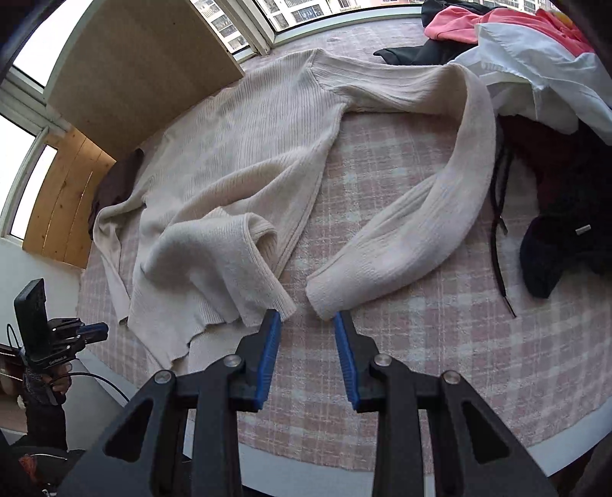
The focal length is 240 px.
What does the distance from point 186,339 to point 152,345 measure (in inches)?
2.95

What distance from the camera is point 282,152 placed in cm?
26.6

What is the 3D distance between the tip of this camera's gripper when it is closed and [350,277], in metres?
0.067

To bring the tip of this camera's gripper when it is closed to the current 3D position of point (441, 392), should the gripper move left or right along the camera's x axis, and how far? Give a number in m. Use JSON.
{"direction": "right", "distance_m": 0.045}

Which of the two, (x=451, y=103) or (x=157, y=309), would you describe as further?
(x=157, y=309)

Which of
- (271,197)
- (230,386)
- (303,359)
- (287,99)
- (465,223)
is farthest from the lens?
(287,99)

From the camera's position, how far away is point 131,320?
0.276m

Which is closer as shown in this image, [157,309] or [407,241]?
[407,241]

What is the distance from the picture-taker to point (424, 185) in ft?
0.610

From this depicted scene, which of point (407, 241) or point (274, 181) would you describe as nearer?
point (407, 241)

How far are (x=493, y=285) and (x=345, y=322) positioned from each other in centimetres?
14.0

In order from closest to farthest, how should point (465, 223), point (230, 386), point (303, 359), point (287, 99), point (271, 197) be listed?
point (230, 386) < point (465, 223) < point (303, 359) < point (271, 197) < point (287, 99)

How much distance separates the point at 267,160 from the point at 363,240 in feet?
0.500

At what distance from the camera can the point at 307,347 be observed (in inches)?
7.67

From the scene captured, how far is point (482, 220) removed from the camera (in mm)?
162

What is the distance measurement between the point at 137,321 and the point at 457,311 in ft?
1.298

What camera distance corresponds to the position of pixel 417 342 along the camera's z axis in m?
0.161

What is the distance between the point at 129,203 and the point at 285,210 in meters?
0.367

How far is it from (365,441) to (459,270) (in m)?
0.166

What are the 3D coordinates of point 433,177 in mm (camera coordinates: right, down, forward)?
(116, -70, 185)

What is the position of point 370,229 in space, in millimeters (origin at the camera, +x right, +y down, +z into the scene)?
(53, -21, 195)

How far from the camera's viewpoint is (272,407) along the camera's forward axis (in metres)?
0.190

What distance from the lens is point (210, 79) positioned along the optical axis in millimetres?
374

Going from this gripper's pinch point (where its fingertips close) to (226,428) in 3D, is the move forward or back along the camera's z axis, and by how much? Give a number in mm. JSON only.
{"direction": "back", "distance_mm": 82}

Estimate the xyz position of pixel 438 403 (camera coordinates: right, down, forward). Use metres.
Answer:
(0.046, 0.053, 0.060)

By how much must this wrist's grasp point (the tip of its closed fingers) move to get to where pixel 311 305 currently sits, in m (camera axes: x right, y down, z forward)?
(0.002, 0.009, 0.075)

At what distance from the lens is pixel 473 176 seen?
0.492 feet
